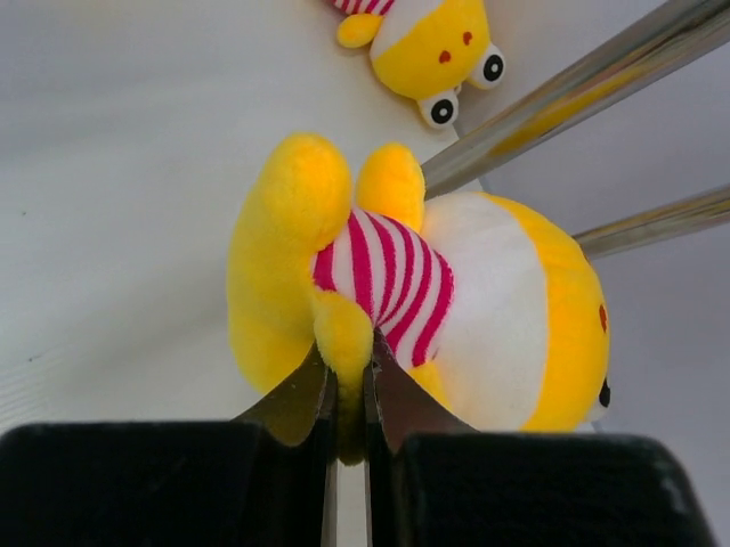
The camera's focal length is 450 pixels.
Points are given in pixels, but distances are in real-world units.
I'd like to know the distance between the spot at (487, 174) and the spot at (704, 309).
0.248 metres
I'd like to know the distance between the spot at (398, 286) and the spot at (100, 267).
0.221 metres
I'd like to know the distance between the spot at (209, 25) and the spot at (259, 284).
0.314 metres
